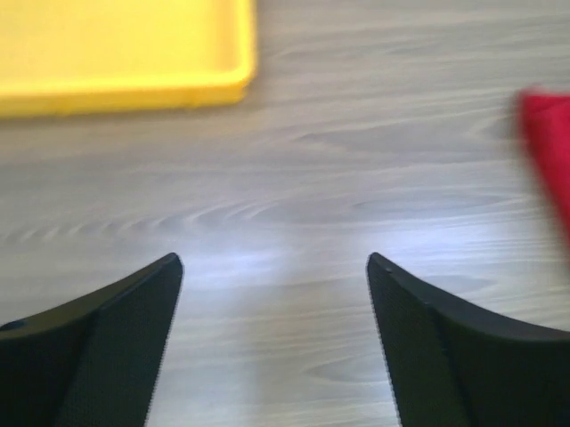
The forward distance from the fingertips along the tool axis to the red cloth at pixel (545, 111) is 23 cm.
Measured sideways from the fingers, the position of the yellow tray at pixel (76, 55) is 21 cm to the left.
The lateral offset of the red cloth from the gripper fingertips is 27 cm to the right.
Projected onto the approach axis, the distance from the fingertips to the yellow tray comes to 28 cm.
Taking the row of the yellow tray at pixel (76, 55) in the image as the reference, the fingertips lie below it.
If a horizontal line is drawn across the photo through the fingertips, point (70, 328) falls below it.
